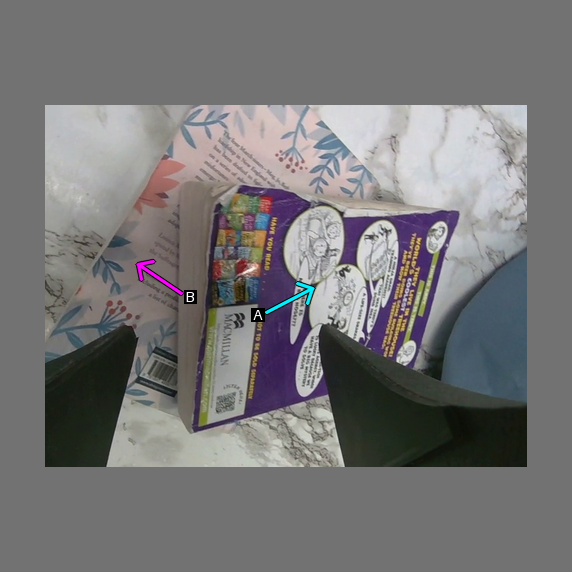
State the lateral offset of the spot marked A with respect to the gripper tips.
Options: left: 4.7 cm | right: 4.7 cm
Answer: right: 4.7 cm
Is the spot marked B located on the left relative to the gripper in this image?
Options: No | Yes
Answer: Yes
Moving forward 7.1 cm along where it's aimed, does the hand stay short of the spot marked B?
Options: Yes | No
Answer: No
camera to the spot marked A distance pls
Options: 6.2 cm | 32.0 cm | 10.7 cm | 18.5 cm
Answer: 18.5 cm
